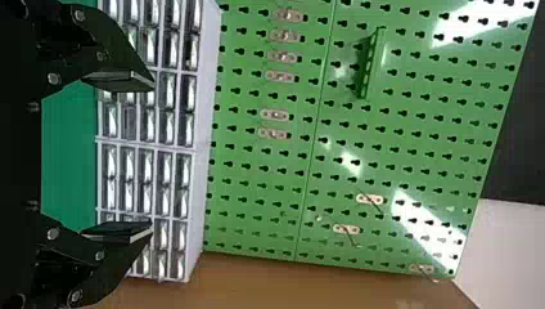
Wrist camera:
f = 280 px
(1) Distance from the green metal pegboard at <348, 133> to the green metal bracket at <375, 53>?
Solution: ~21.5 cm
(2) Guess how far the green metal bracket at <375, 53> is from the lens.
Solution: ~67.5 cm
